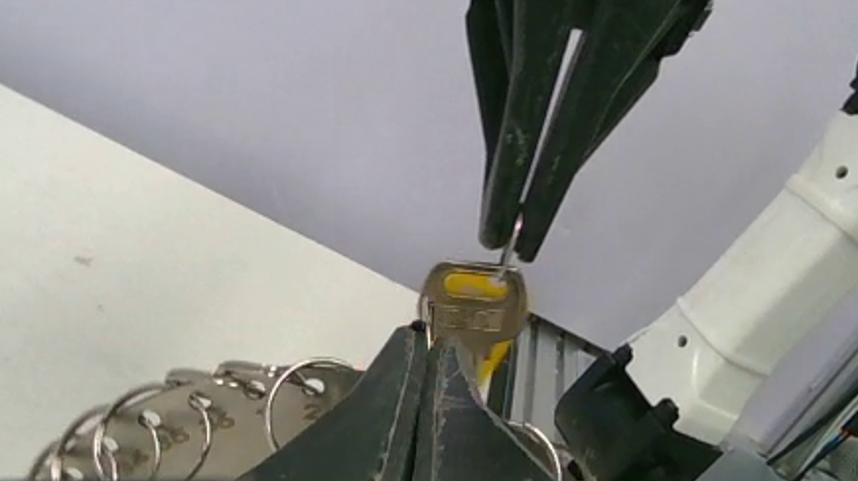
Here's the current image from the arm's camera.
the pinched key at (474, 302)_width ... 1 in
